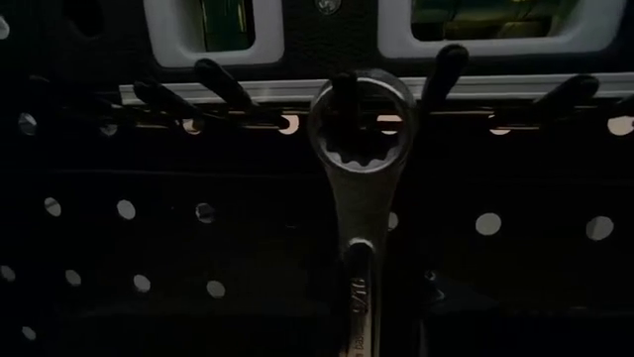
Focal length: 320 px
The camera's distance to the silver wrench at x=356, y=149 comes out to 7.2 cm.
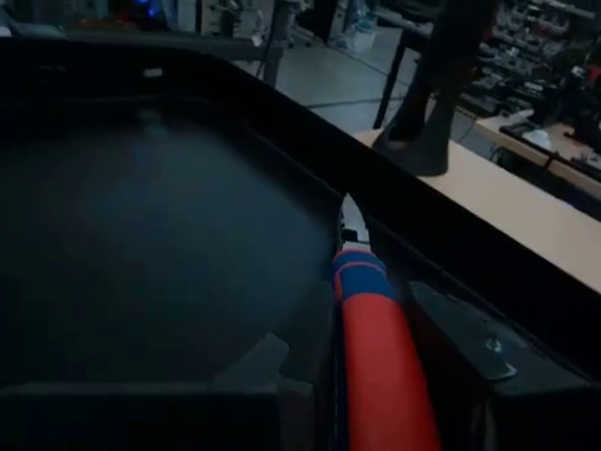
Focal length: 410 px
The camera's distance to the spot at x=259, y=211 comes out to 23.8 cm.
